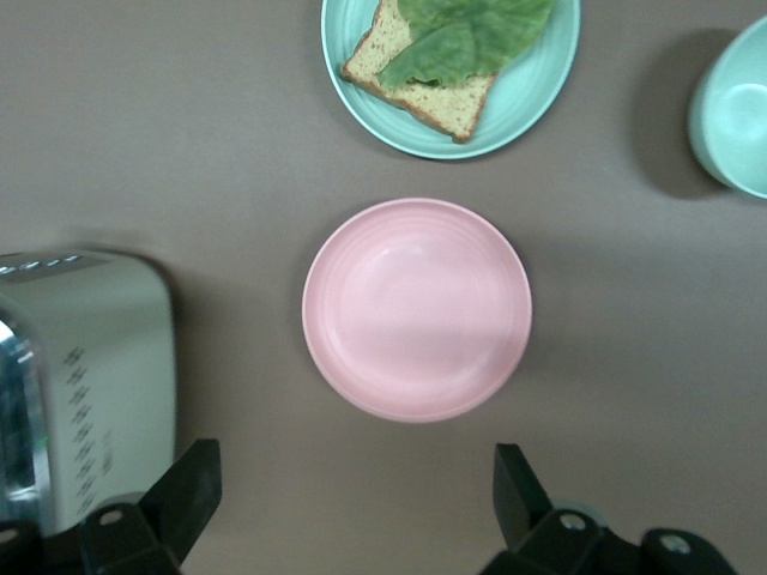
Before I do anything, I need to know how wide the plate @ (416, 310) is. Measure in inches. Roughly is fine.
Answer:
8 inches
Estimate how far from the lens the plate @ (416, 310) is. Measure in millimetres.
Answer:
425 millimetres
